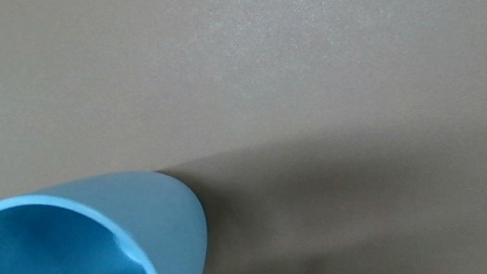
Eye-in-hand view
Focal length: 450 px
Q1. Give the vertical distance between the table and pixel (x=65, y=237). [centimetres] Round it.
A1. 4 cm

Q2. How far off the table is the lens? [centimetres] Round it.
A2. 21 cm

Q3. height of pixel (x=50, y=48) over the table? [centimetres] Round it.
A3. 0 cm

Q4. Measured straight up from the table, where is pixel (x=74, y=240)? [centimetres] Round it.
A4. 3 cm

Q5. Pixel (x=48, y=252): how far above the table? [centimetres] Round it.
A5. 5 cm

